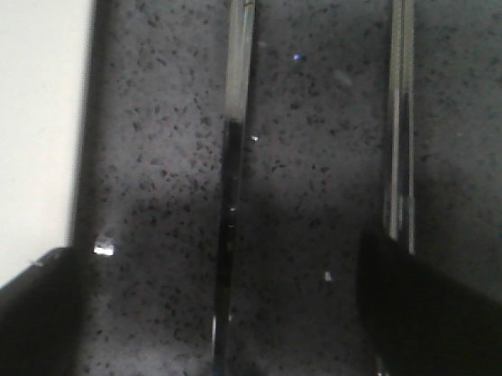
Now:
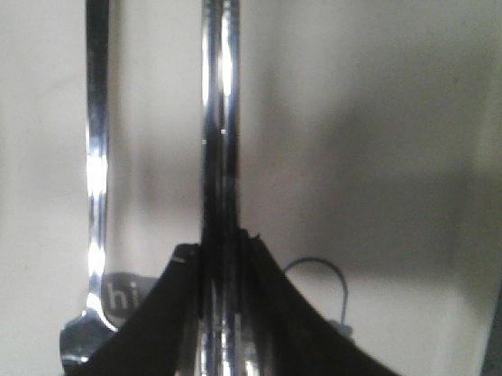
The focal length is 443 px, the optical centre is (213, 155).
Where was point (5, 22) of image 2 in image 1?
out of view
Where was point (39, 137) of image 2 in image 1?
out of view
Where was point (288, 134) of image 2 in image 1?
out of view
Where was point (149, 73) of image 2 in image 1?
out of view
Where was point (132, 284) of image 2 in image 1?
out of view
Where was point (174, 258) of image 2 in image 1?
on the gripper
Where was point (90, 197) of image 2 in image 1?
out of view
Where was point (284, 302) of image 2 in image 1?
on the gripper
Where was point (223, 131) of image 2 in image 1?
out of view
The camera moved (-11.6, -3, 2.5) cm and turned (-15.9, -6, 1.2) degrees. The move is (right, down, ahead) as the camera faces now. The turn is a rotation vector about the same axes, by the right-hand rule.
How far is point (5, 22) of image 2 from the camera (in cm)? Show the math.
Match in image 1: out of view, so can't triangulate
Depth by eye ~ 14.3 cm
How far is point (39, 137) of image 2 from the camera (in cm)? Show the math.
Match in image 1: out of view, so can't triangulate
Depth by eye ~ 15.1 cm
